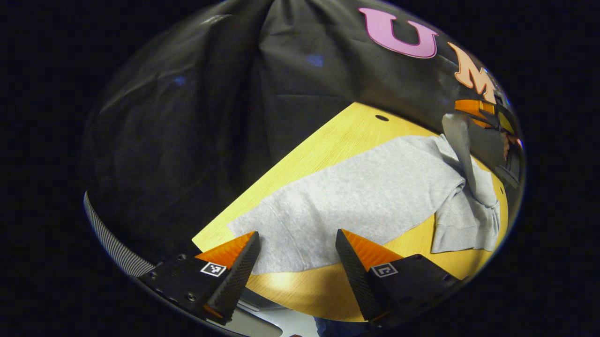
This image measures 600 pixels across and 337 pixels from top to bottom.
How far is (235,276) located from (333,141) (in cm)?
31.3

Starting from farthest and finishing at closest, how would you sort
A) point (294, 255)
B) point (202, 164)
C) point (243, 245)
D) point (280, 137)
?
1. point (280, 137)
2. point (202, 164)
3. point (294, 255)
4. point (243, 245)

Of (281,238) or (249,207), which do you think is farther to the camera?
(249,207)

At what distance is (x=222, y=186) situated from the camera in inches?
21.12

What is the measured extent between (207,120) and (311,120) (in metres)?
0.44

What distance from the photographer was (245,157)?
0.62 meters

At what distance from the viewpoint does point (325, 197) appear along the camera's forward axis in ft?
0.65

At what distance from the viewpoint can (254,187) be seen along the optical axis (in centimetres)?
21.2

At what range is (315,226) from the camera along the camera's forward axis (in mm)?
165

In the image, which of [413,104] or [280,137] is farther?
[280,137]

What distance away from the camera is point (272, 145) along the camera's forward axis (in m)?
0.76

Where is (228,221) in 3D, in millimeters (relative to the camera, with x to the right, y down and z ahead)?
(-91, 72, 168)

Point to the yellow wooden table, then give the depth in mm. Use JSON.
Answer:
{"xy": [337, 135], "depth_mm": 338}

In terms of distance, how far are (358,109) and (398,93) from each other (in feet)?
0.66

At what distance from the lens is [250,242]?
11.6 centimetres

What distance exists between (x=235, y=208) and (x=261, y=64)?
2.004ft

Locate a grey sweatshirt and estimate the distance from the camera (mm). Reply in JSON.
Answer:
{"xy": [375, 192], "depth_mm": 206}

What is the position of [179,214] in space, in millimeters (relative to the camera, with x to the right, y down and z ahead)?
(-394, 158, 353)

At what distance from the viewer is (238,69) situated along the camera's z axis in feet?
1.21
